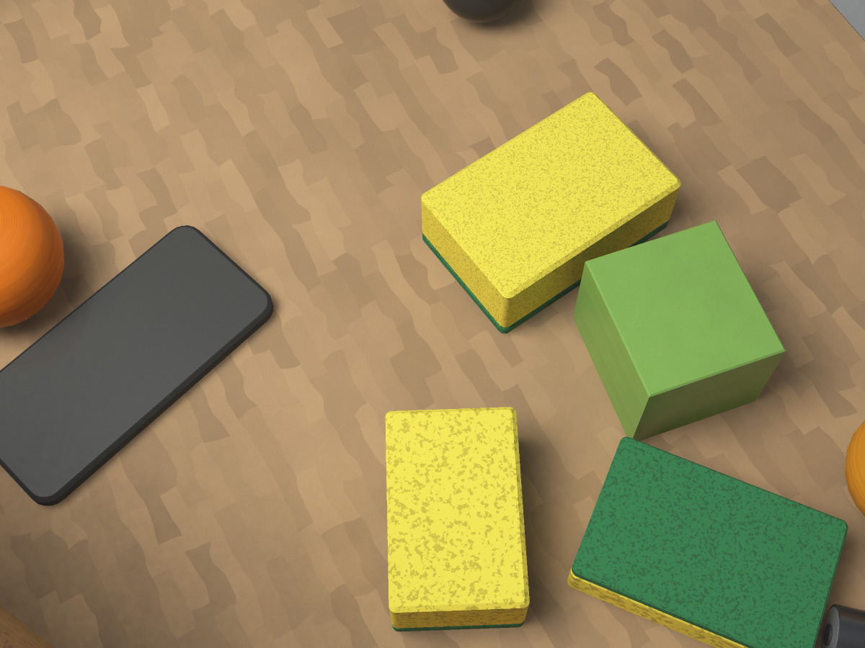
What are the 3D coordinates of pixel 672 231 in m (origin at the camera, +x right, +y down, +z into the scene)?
(0.120, -0.046, 0.594)

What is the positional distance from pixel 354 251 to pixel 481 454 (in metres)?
0.14

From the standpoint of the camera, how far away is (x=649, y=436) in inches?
21.40

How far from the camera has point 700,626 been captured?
1.589 ft

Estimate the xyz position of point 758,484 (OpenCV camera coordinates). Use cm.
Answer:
(14.7, 7.2, 53.6)

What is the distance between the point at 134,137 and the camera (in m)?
0.62

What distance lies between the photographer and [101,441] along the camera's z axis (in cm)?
53.9

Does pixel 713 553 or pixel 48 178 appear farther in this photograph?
pixel 48 178

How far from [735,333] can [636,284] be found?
4.6 cm

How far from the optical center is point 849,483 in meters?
0.51

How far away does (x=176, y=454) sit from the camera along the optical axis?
544mm

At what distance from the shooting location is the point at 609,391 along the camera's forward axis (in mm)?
550

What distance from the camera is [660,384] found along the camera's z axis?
496 millimetres

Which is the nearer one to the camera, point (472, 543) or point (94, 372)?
point (472, 543)

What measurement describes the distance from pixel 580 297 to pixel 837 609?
0.568 ft

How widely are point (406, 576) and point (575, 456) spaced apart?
0.11 meters

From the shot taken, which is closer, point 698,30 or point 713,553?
point 713,553

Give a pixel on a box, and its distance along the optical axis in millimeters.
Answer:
(675, 330), 507 millimeters
